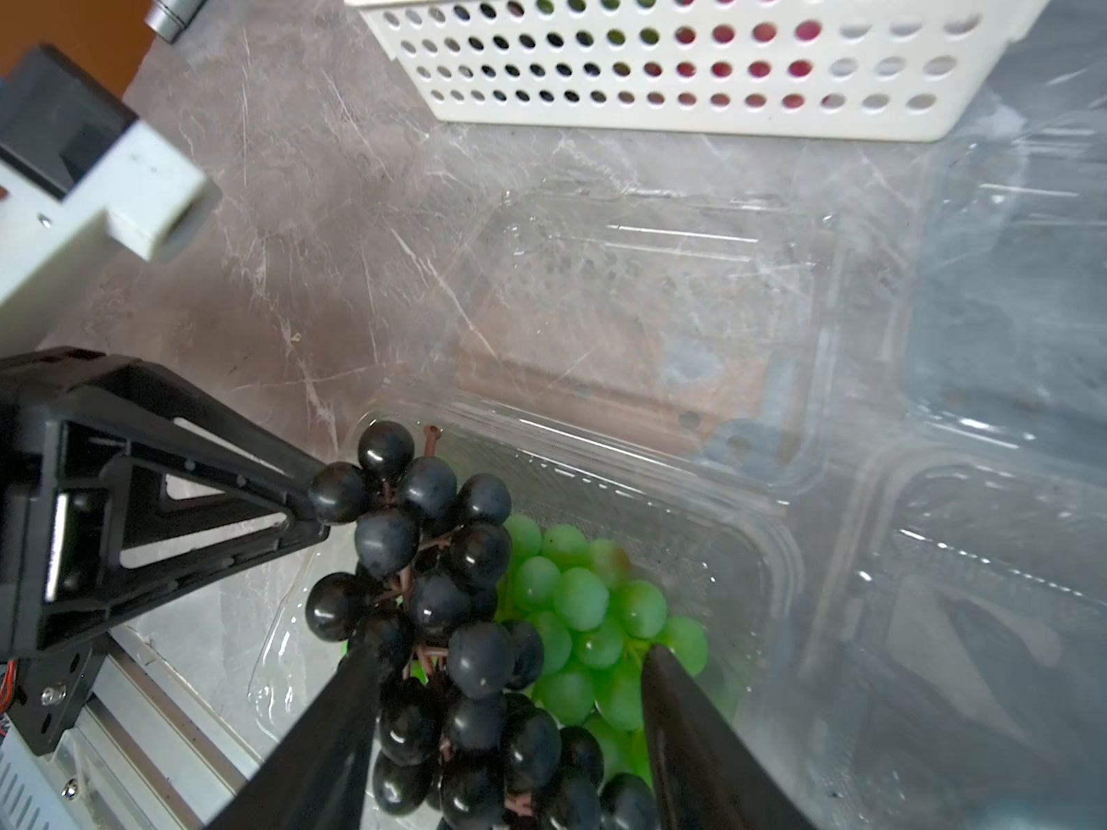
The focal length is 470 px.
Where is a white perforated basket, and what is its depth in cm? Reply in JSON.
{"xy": [779, 67], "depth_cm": 19.0}
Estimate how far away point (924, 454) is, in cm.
17.4
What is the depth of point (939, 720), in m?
0.154
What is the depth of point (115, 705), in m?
0.284
